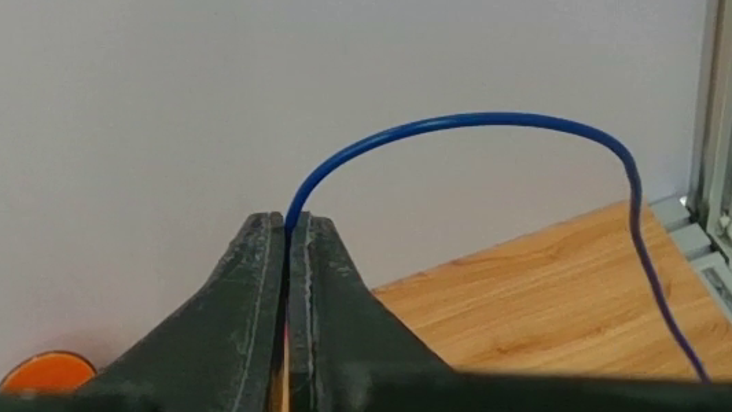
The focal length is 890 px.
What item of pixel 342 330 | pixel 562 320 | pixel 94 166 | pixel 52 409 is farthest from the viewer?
pixel 562 320

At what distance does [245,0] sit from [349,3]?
0.062 metres

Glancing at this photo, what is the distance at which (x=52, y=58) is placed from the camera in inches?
18.68

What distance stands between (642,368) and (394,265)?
191 millimetres

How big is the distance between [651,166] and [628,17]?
0.535 feet

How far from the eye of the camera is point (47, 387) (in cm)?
62.1

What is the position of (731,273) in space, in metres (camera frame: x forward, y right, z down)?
(0.702, 0.274, 0.050)

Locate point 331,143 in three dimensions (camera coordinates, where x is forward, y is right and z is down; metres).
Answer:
(0.587, -0.024, -0.042)

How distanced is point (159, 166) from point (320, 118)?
107 mm

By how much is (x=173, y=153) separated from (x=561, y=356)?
312mm

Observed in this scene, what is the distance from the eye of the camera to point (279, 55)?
0.519 meters

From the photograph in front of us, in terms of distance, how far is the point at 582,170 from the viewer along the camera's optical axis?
0.684 metres

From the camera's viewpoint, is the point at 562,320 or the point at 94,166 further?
the point at 562,320

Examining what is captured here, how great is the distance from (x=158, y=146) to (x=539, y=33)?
0.251 meters

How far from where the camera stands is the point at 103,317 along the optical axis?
2.138ft

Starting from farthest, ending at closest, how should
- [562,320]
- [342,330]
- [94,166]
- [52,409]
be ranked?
[562,320] → [94,166] → [342,330] → [52,409]

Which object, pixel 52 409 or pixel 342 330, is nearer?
pixel 52 409

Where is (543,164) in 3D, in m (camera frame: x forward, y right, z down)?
(0.665, 0.128, -0.032)

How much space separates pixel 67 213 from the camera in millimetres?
565

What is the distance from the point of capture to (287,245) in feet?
0.426

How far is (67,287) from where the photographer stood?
618 millimetres

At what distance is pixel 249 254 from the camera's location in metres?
0.124
